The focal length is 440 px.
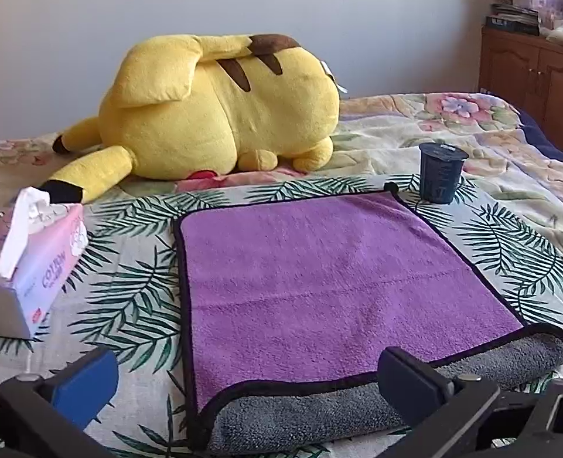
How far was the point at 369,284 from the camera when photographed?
15.12 inches

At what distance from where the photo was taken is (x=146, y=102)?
0.563 metres

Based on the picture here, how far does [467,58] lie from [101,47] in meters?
1.543

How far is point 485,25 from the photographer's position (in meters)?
1.676

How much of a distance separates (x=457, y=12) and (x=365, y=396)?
74.22 inches

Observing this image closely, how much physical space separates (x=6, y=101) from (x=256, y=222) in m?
1.475

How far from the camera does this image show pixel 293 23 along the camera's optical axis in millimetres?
1550

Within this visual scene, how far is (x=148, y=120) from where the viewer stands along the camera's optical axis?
0.584m

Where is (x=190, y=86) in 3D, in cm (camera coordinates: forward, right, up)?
(59.5, -12.9, 20.6)

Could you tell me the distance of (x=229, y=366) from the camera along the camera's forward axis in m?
0.293

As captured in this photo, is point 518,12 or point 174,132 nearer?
point 174,132

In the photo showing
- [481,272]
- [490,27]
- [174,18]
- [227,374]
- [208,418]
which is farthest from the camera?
[490,27]

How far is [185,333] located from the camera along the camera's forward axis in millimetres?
321

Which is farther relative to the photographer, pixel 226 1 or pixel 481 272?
pixel 226 1

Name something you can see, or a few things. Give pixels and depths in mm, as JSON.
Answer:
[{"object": "dark cup", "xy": [442, 173], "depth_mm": 529}, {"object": "leaf-print sheet", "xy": [124, 291], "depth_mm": 375}, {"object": "towel", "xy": [335, 279], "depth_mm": 391}, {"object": "yellow plush", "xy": [224, 109], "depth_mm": 637}, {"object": "tissue box", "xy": [24, 279], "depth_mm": 301}]

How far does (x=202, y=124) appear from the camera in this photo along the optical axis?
616 millimetres

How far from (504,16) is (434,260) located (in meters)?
1.695

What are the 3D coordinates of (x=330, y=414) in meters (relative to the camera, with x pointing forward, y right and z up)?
(0.245, 0.031, -0.111)
